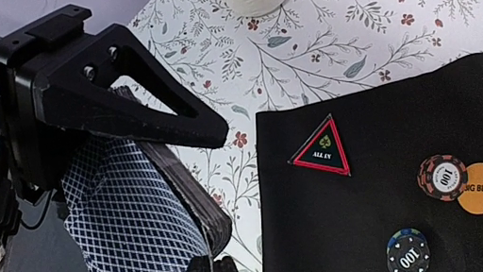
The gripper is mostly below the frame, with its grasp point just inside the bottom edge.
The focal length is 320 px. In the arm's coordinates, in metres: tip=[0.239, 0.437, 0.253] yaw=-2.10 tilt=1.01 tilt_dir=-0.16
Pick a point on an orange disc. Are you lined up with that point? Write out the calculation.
Orange disc: pixel (480, 197)
Where the gripper would land, going straight down: (336, 250)
Error right in the picture: about 0.150 m
Error up in the picture: about 0.019 m
Picture right, in the arm's axes = (cos(yaw), sin(yaw)) = (cos(-2.10), sin(-2.10)) = (-0.505, -0.863)
Picture up, in the arm's axes = (-sin(yaw), cos(yaw)) = (0.863, -0.505)
Move = error right * picture right + error up * picture up = 0.150 * (-0.505, -0.863) + 0.019 * (0.863, -0.505) = (-0.059, -0.139) m
Target = tip + move = (0.239, 0.437) + (-0.059, -0.139) = (0.180, 0.298) m
Length of the move = sqrt((-0.059)^2 + (-0.139)^2) = 0.151 m
Lined up (within 0.02 m)? 0.151 >= 0.02, so no
